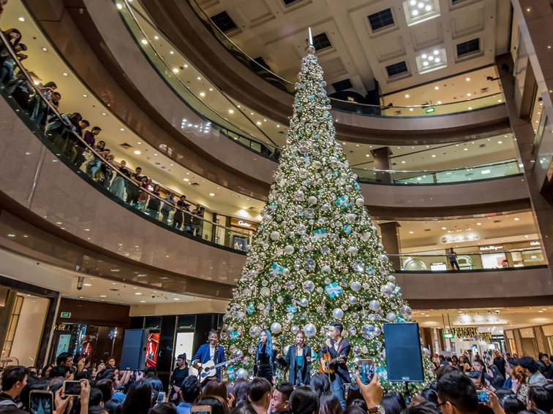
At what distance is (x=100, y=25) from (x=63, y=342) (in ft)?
33.6

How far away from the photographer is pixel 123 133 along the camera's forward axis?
1235 cm

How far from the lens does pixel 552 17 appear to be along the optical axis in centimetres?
1150

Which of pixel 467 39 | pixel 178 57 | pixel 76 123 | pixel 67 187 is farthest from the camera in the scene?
pixel 467 39

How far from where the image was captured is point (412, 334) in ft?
10.7

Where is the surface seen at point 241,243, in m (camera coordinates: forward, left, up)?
(13.75, 1.18, -1.26)

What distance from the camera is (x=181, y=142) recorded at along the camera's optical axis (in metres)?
12.8

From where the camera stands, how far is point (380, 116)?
20019 millimetres

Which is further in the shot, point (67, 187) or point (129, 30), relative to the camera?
point (129, 30)

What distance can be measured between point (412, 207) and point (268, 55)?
1049cm

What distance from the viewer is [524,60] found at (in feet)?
47.0

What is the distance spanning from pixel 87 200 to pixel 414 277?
12620mm

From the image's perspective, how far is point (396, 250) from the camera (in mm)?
18304

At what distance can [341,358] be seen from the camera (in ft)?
16.7

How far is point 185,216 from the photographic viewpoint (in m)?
11.8

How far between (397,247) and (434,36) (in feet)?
34.7

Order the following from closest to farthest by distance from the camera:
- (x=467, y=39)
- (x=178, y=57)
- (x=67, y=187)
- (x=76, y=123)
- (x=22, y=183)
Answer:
(x=22, y=183) < (x=67, y=187) < (x=76, y=123) < (x=178, y=57) < (x=467, y=39)

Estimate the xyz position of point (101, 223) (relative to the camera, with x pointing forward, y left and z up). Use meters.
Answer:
(8.79, 3.77, -0.34)

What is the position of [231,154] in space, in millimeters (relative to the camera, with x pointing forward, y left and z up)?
(14344, 1610, 1932)

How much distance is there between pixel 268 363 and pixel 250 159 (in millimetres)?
9666

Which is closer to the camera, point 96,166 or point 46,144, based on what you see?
point 46,144

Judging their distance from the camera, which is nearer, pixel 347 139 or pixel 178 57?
pixel 178 57

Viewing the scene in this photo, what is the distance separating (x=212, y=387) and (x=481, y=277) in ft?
48.2
